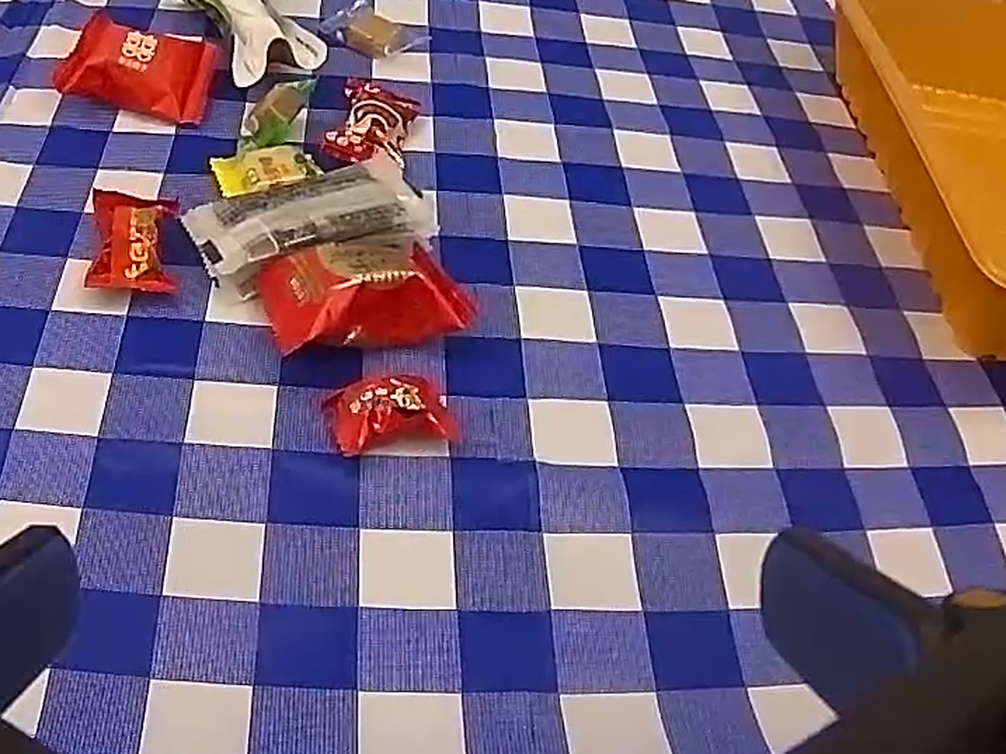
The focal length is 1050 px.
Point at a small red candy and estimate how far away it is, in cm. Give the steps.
Pixel: (376, 410)
Endpoints: (327, 421), (445, 404)
Apparent size = sqrt((445 - 327)^2 + (421 - 404)^2) = 119 px
True size ≈ 3.8 cm
Depth = focal length * true size / apparent size = 1050 * 3.8 / 119 = 33.5 cm
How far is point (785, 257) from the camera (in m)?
0.422
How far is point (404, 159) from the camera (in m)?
0.443
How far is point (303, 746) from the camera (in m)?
0.254
